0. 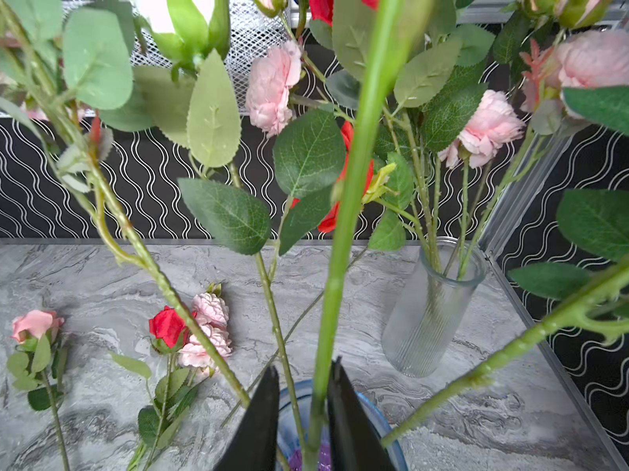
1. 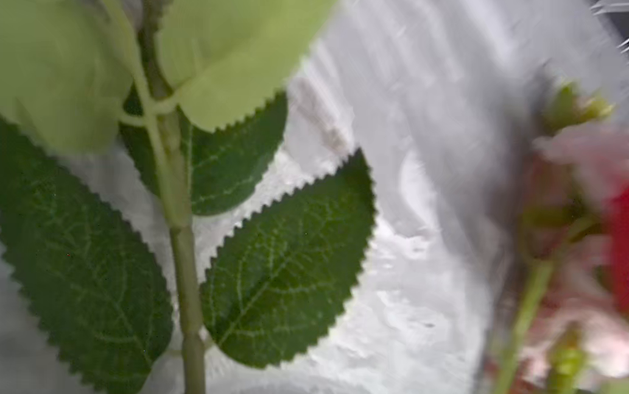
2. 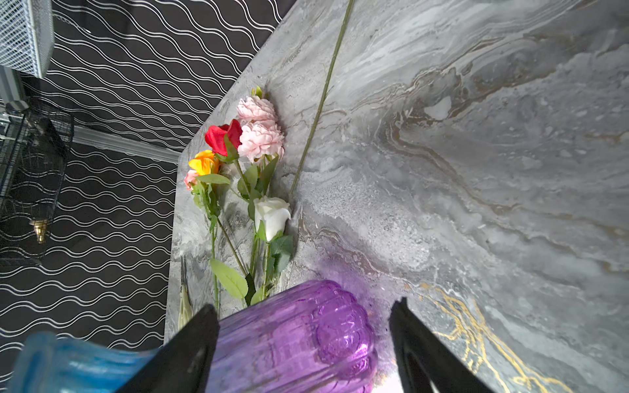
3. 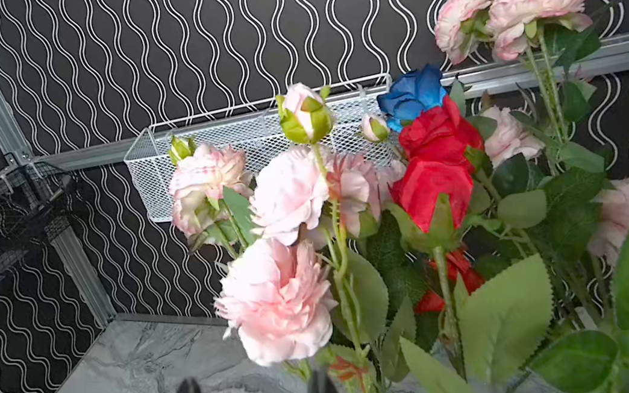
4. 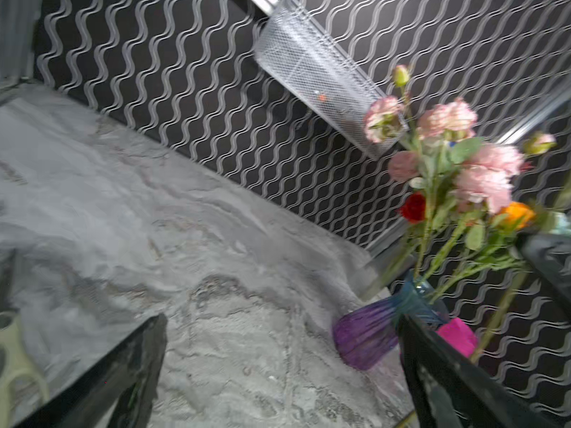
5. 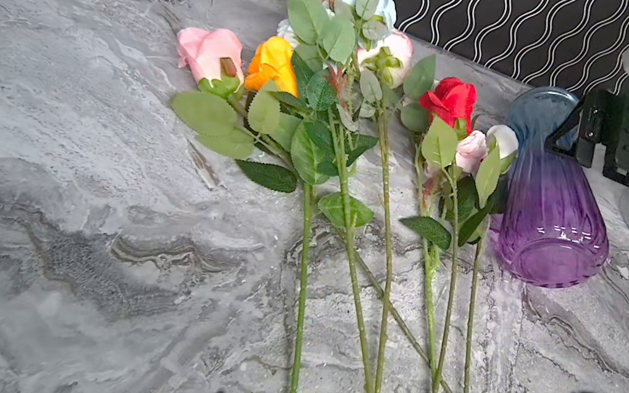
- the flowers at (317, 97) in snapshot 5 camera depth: 41.1 cm
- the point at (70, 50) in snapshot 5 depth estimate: 40.6 cm
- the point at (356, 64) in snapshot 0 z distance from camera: 17.1 cm
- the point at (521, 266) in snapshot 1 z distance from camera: 24.7 cm
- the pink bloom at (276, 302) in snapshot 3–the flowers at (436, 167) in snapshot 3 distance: 14.5 cm
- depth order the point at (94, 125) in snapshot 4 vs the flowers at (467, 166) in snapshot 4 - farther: the point at (94, 125) in snapshot 4
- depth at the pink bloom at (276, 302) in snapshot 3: 23.2 cm
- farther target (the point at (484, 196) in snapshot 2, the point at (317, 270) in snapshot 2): the point at (317, 270) in snapshot 2
